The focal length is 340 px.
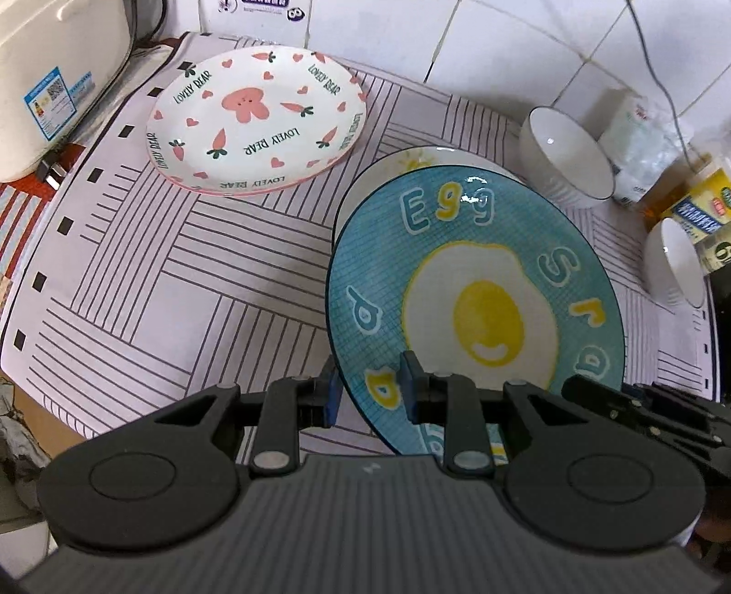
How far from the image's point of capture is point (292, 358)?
0.204 m

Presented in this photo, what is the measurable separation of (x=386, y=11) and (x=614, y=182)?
27.6cm

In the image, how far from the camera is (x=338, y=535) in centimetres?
4.4

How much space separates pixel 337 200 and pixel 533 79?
0.248 metres

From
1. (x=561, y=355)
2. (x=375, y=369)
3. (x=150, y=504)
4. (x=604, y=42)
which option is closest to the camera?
(x=150, y=504)

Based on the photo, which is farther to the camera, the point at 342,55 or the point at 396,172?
the point at 342,55

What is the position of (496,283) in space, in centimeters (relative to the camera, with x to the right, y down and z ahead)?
(7.4, -0.1, 19.2)

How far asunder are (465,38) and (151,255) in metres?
0.334

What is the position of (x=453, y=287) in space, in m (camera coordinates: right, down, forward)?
(0.045, 0.001, 0.181)

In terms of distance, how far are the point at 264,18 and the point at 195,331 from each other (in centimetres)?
32.2

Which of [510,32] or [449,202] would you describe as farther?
[510,32]

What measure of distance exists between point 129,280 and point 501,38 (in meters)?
0.380

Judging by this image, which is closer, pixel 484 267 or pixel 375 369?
pixel 375 369

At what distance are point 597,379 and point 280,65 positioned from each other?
363 millimetres

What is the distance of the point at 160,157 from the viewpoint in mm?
208

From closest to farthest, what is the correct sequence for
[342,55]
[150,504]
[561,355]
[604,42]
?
[150,504]
[561,355]
[604,42]
[342,55]

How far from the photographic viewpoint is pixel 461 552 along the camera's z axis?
39 millimetres

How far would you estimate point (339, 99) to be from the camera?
0.272 m

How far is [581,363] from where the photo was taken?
176 millimetres

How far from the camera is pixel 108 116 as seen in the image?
233 mm

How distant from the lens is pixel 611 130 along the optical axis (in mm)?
274

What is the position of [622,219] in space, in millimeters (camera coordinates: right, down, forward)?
(302, -79, 324)

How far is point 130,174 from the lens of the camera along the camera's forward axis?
8.69 inches
